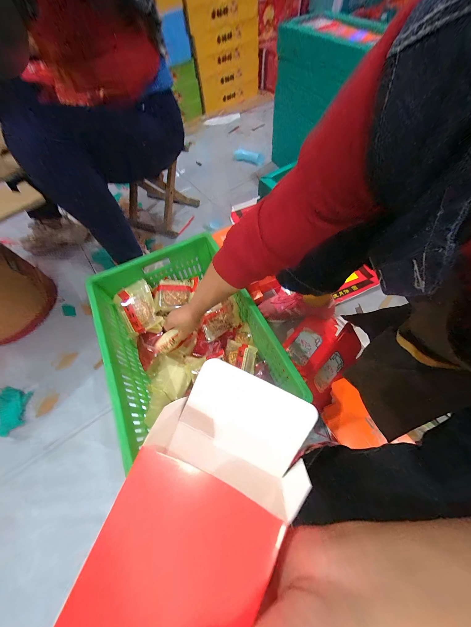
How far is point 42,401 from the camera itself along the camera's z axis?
0.62 metres

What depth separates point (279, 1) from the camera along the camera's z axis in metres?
1.34

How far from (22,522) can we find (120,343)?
19.06 inches

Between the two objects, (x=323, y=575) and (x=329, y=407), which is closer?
(x=323, y=575)

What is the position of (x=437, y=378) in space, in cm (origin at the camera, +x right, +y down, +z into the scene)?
(40.1, 12.9, 41.9)

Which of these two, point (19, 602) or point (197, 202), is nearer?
point (19, 602)

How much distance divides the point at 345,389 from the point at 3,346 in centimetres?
108.8

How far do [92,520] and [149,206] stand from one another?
1.13 m

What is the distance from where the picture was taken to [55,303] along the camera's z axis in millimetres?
775

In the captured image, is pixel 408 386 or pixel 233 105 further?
pixel 233 105

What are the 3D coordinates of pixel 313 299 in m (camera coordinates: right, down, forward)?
(0.223, -0.040, 0.608)

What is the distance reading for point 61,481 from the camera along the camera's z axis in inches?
20.52

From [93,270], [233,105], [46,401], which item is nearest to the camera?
[46,401]

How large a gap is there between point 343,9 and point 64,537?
9.122 ft

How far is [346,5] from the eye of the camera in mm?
1319

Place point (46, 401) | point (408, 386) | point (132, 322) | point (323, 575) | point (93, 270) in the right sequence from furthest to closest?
point (93, 270) > point (46, 401) > point (132, 322) > point (408, 386) > point (323, 575)

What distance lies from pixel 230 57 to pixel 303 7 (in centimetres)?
80.7

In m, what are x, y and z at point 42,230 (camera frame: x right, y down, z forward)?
(-0.758, -0.328, 0.829)

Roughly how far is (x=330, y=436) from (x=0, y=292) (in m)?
1.02

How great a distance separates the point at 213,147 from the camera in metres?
1.28

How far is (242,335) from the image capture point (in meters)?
0.58

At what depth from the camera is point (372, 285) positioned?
0.74 meters

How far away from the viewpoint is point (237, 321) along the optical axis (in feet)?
1.98
